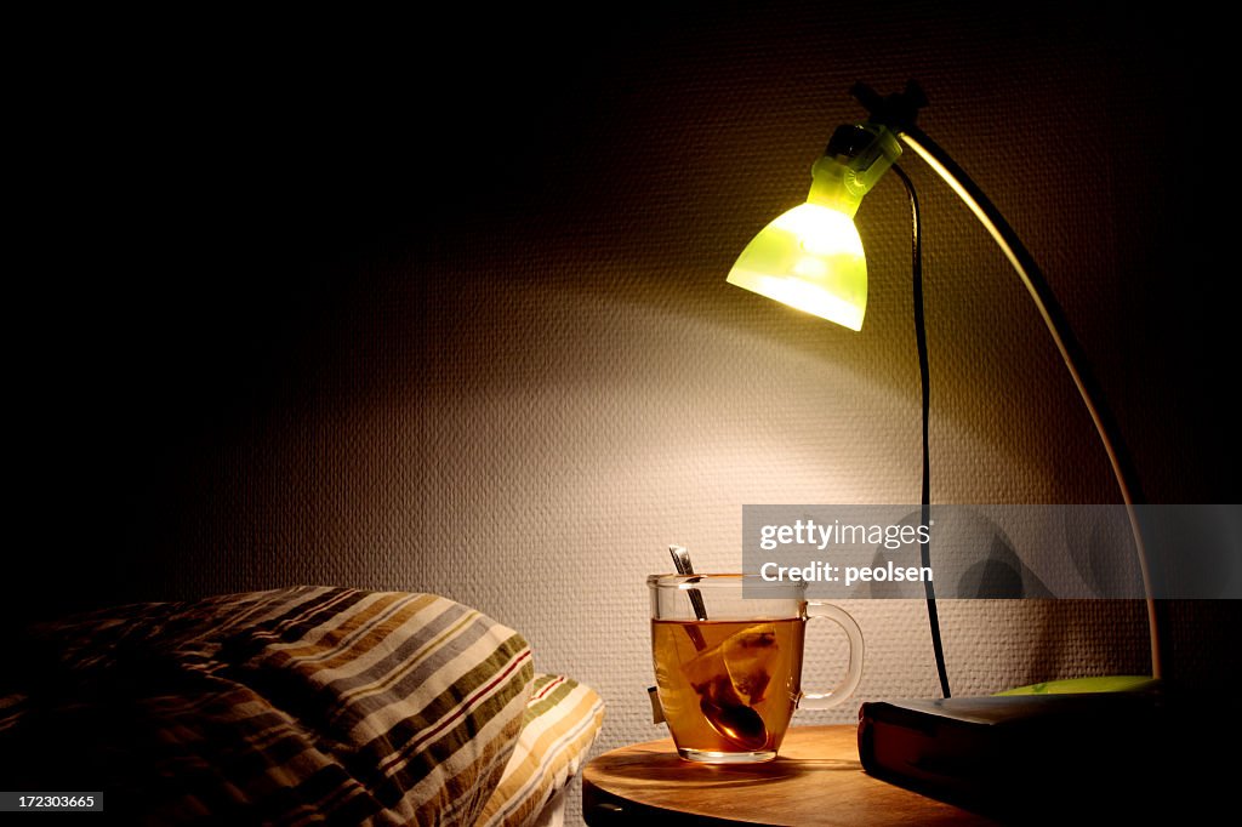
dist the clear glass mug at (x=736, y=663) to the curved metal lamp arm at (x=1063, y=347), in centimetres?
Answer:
~25.7 centimetres
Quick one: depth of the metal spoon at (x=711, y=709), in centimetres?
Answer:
~64.0 centimetres
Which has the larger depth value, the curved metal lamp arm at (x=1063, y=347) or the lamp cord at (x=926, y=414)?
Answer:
The lamp cord
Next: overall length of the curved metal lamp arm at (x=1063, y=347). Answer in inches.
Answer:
~13.6 inches
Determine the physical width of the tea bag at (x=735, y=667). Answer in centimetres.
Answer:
~5.1 centimetres
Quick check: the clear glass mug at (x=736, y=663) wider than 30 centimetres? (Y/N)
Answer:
N
